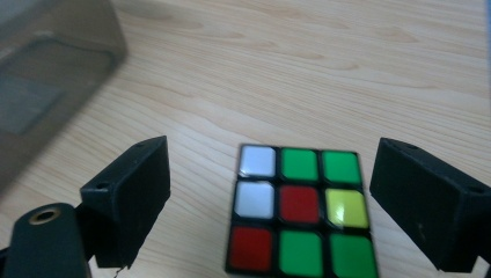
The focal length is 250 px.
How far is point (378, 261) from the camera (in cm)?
14.0
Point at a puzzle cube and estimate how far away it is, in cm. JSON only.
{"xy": [300, 211], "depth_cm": 10.0}
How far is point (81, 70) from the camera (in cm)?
24.0
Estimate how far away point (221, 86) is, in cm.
22.1
